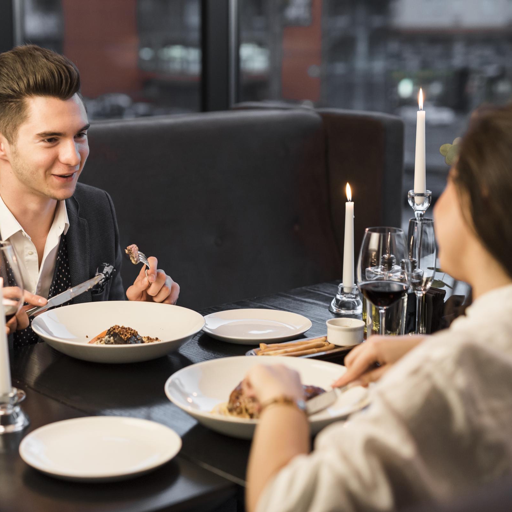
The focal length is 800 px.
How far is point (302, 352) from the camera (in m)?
1.476
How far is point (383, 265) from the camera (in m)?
1.446
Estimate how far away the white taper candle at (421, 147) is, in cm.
170.6
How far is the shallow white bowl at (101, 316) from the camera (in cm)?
166.3
